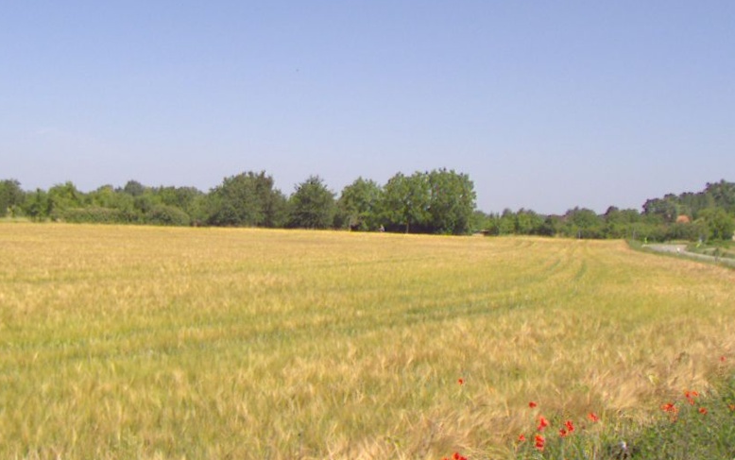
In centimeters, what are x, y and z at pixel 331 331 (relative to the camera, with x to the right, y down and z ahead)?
(-60, 152, 1485)

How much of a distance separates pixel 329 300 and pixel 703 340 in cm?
816

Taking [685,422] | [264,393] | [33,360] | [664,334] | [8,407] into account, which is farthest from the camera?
[664,334]

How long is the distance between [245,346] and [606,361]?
4643 mm

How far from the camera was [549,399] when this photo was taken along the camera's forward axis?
862 cm

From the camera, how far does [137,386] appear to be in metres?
8.89

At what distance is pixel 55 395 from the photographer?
8.65m

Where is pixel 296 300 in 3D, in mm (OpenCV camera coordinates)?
(-1525, 1415, 19639)

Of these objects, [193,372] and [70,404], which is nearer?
[70,404]

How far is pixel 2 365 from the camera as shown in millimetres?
10750

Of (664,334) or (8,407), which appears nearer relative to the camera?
(8,407)

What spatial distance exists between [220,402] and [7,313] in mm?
7921

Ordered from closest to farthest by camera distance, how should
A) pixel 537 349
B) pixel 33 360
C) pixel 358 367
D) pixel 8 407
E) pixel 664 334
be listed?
pixel 8 407, pixel 358 367, pixel 33 360, pixel 537 349, pixel 664 334

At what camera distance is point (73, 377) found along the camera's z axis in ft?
31.4

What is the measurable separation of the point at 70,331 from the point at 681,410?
8.63 meters

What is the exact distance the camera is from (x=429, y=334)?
1409 cm

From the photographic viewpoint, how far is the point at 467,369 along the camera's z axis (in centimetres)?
1112

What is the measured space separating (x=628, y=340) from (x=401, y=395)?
6.17 metres

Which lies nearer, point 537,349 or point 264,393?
point 264,393

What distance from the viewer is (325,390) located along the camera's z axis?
927cm

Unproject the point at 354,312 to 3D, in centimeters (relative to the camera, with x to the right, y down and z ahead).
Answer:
(-28, 152, 1828)

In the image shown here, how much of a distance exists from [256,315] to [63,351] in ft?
18.5

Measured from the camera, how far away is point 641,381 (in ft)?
32.5
